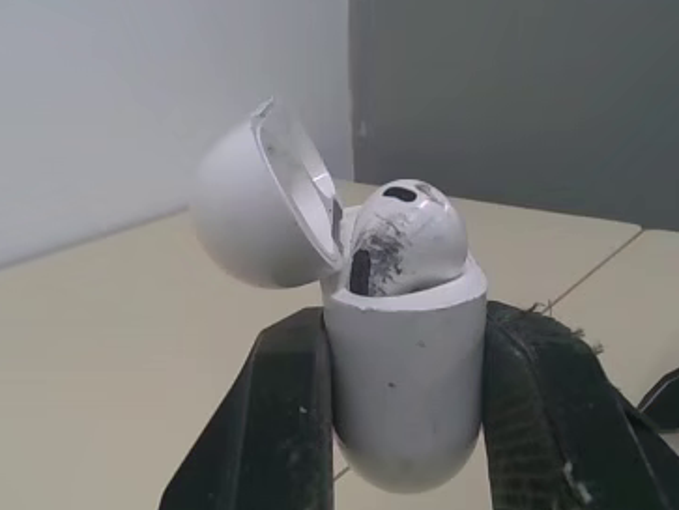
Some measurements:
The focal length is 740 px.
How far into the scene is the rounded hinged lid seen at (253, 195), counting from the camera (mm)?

Measured from the camera, the rounded hinged lid seen at (253, 195) is 78 millimeters away.

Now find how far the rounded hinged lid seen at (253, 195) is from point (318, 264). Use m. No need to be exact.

The distance of point (318, 264) from the rounded hinged lid seen at (253, 195) is about 0.01 meters.

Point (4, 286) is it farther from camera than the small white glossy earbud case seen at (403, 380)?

yes

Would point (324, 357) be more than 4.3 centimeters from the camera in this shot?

yes

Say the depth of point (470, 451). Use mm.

From where the picture was taken, point (470, 451) is about 89 millimeters away.

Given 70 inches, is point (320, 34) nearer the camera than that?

yes

